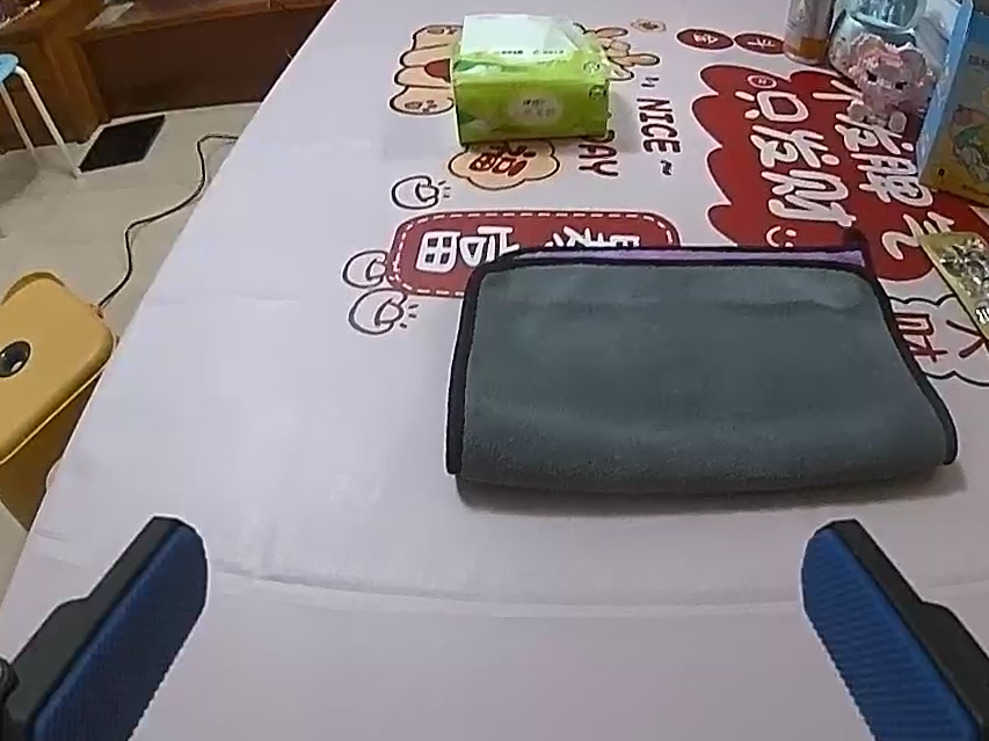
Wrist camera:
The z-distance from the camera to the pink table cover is 0.31m.
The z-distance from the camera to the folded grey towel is 0.42m.
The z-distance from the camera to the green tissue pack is 0.58m.
